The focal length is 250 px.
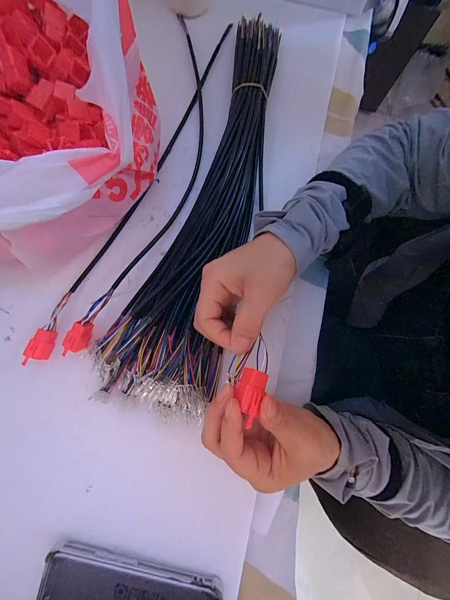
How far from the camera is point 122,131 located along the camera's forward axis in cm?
21.6

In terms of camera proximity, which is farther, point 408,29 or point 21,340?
point 408,29

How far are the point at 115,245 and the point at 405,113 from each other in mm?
1791

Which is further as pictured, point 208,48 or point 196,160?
point 208,48

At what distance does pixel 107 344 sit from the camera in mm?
256

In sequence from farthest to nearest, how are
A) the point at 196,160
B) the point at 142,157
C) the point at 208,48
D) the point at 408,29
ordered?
the point at 408,29
the point at 208,48
the point at 196,160
the point at 142,157

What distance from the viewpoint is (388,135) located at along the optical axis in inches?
10.14

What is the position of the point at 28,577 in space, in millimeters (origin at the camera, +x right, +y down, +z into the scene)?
(-181, 255, 225)

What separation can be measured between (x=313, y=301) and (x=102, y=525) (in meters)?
0.33

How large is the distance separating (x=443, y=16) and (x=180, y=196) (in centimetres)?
164.7

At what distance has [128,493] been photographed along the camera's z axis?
0.27m

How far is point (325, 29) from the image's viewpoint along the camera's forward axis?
363 mm

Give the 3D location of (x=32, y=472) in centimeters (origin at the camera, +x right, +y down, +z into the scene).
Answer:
(-20.4, 18.3, 26.0)

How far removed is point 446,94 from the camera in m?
1.32

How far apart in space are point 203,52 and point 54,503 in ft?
2.81

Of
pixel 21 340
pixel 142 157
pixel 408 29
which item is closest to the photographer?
pixel 142 157

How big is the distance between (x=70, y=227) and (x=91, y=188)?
66mm

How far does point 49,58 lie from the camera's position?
0.24m

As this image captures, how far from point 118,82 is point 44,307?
0.772ft

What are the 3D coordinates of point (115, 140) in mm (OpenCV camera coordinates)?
(-92, -134, 205)

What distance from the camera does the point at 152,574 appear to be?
0.744ft

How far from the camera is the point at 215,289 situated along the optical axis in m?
0.19

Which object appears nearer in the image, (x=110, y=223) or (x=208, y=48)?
(x=110, y=223)
